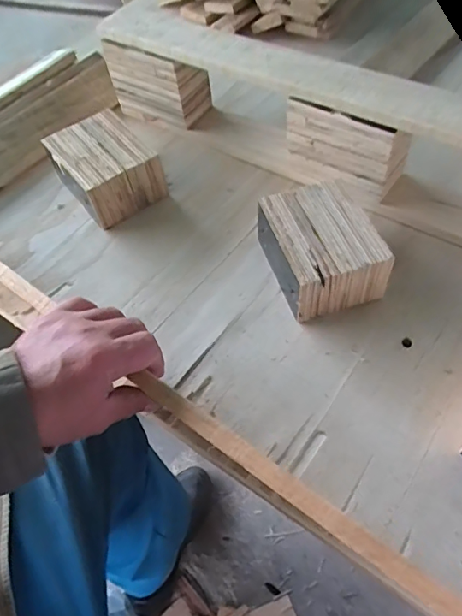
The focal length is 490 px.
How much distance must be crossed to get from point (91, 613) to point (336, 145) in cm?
52.1

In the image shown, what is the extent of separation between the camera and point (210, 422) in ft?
1.169

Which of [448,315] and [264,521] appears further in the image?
[264,521]

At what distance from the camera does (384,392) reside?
429 mm

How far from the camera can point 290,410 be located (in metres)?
0.421

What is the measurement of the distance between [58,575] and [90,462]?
4.58 inches

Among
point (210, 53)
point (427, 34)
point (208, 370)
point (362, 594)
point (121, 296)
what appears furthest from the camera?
point (362, 594)

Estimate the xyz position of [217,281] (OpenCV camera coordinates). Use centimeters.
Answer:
(-1.4, -2.9, 52.3)

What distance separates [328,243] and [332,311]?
68mm

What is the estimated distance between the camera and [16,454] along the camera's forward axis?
33.6 centimetres

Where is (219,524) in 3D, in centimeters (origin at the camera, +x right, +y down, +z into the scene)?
(-2.3, 43.9, 98.5)

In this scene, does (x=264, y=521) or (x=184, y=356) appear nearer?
(x=184, y=356)

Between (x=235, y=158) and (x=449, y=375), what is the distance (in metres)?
0.373

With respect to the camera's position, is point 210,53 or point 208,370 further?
point 210,53

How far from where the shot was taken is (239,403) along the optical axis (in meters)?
0.433

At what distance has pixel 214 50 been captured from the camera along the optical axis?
576mm

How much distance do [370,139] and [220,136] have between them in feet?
0.754

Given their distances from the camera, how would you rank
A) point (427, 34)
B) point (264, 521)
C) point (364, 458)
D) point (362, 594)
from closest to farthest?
1. point (364, 458)
2. point (427, 34)
3. point (362, 594)
4. point (264, 521)

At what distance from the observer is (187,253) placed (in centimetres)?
54.8

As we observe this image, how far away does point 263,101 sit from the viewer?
0.731 metres

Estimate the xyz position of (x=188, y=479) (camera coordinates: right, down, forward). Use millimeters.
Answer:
(-87, 352, 998)

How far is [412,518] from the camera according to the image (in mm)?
364

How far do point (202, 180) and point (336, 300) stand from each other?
0.264 metres
